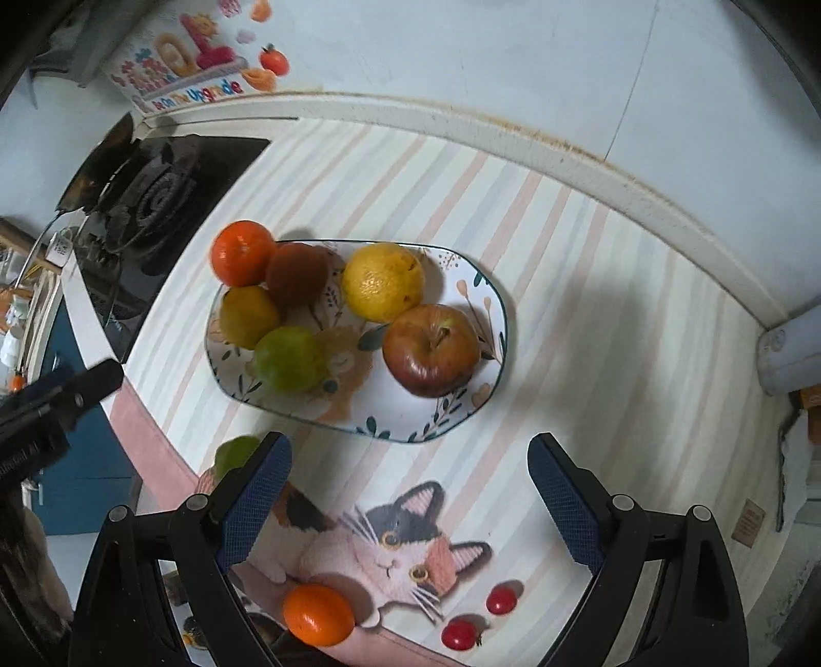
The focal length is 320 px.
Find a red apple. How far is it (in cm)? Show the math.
Pixel: (431, 349)
Opposite edges: (390, 372), (473, 327)
Apparent size = √((473 - 390)² + (372 - 327)²) = 94 px
Actual size ≈ 6.0 cm
Depth = focal length · actual size / apparent size = 320 · 6.0 / 94 = 20.4 cm
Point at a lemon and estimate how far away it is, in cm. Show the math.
Pixel: (383, 282)
Opposite edges: (341, 283), (425, 283)
Apparent size = 425 - 341 = 84 px
Actual size ≈ 6.0 cm
Depth = focal length · actual size / apparent size = 320 · 6.0 / 84 = 22.9 cm
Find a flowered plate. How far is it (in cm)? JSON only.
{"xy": [493, 308], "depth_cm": 23.5}
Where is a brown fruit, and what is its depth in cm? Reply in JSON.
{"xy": [296, 275], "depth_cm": 23.8}
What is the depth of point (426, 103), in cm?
28.5
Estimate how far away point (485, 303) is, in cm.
24.0
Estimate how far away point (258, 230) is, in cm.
24.9
